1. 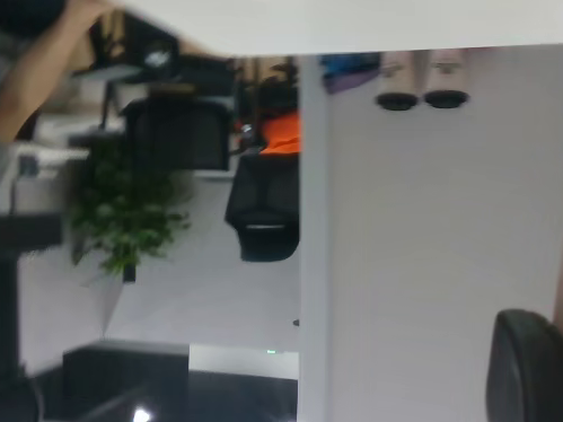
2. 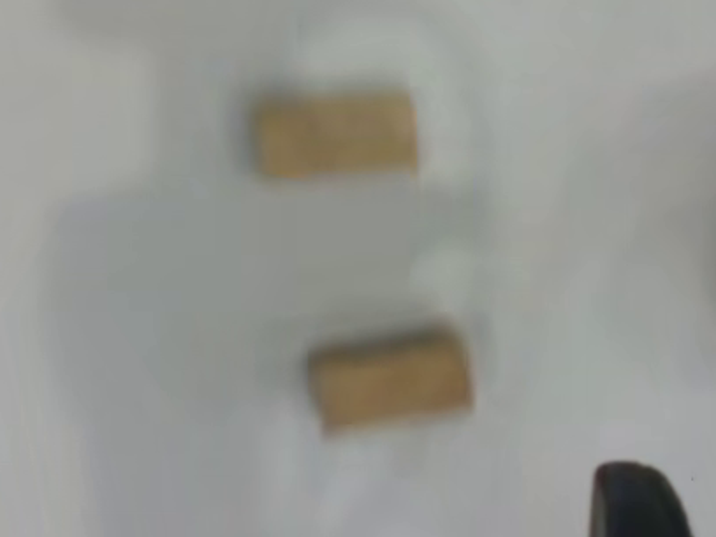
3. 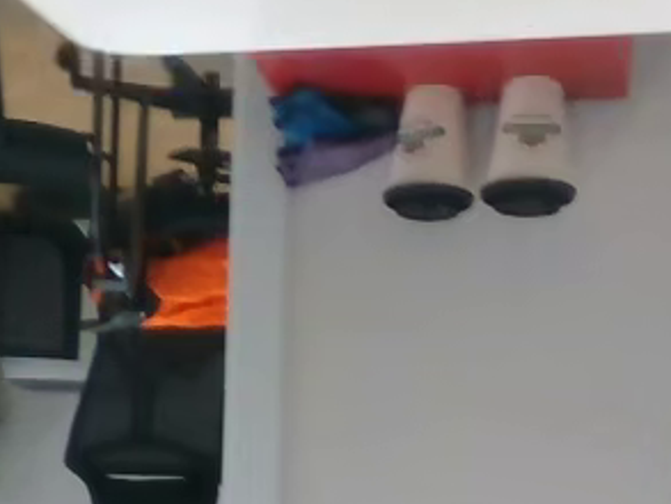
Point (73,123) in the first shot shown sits 452 centimetres from the camera.
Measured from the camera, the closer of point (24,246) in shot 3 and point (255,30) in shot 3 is point (255,30) in shot 3.
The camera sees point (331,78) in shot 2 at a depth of 42 centimetres.
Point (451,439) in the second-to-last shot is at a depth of 45 centimetres.
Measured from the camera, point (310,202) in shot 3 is 165 centimetres away.
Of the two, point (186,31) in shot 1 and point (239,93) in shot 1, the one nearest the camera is point (186,31) in shot 1.
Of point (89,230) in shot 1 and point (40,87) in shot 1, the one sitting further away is point (89,230) in shot 1.
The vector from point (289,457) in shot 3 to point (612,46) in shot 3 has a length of 57 centimetres.
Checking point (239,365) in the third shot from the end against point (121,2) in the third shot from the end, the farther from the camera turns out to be point (239,365) in the third shot from the end.
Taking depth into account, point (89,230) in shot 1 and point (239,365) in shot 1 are 155 centimetres apart.
